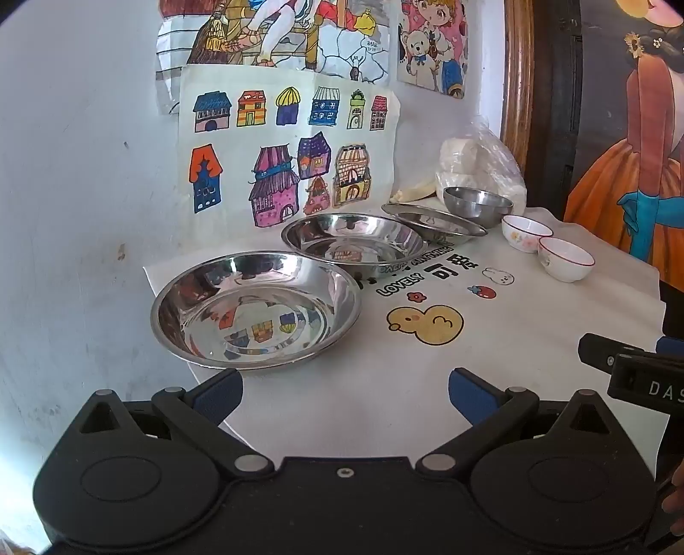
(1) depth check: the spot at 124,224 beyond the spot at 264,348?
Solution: Yes
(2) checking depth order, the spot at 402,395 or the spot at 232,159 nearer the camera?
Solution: The spot at 402,395
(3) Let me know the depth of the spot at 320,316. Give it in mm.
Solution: 269 millimetres
